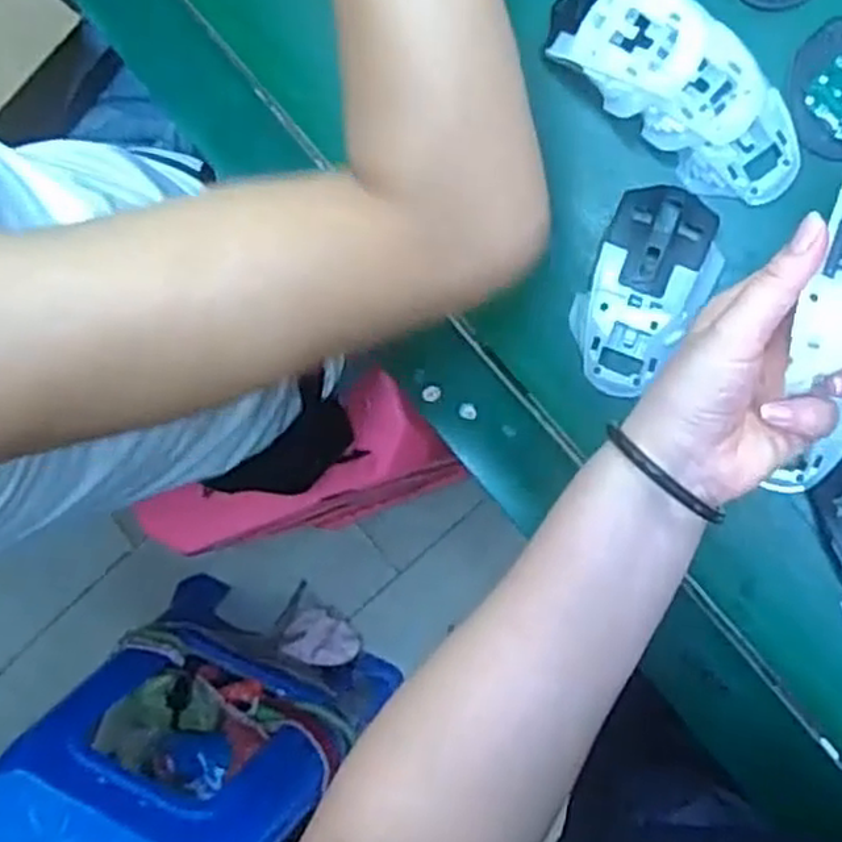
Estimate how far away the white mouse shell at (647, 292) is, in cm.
48.2
